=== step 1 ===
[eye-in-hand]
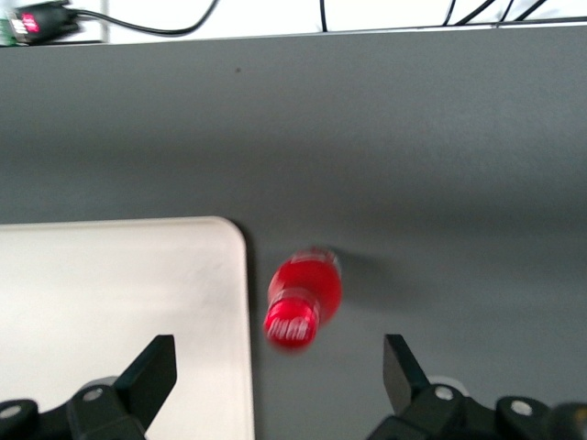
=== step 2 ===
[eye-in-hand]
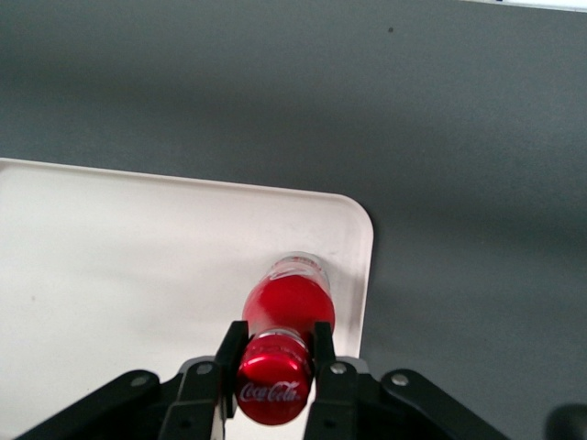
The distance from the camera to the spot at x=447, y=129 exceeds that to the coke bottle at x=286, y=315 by 14.8 cm.
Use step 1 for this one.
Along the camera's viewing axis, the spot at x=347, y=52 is 34.6 cm out.
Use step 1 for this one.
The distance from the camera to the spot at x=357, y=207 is 34.6 cm.
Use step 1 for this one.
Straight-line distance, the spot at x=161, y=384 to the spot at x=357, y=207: 25.4 cm.
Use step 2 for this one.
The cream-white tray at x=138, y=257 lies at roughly 31.9 cm from the camera.
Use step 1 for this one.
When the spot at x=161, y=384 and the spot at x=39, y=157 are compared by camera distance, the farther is the spot at x=39, y=157.
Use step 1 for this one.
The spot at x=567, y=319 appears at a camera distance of 33.0 cm.
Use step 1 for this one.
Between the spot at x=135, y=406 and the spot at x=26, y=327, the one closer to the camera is the spot at x=135, y=406.
